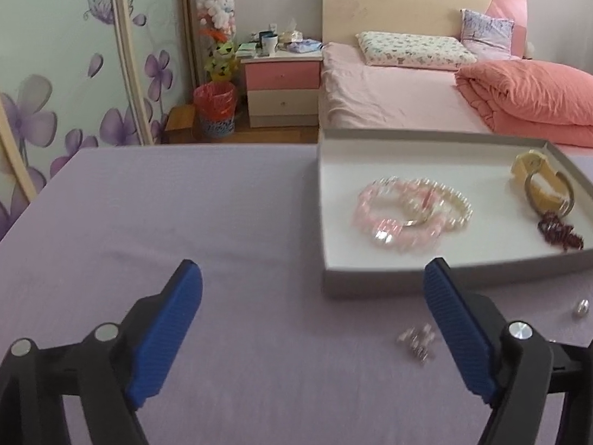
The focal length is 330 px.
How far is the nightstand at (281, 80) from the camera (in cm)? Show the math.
True size ≈ 46.2 cm
Opposite edges: (281, 50), (283, 126)
Apparent size = √((283 − 281)² + (126 − 50)²) = 76 px
Depth = focal length × true size ÷ apparent size = 330 × 46.2 ÷ 76 = 200.6 cm
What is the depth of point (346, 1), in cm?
187.6
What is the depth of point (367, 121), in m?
1.171
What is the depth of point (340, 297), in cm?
23.3
